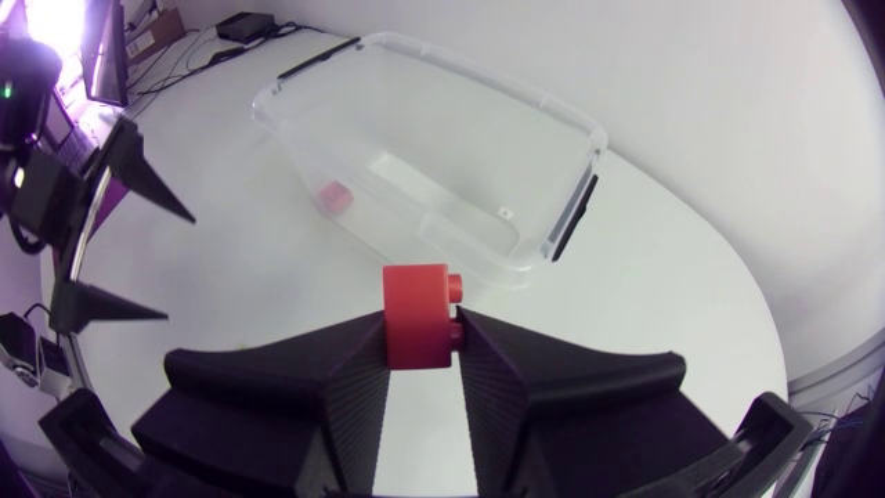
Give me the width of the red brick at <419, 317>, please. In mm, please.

About 21 mm

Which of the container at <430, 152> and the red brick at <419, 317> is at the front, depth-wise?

The red brick

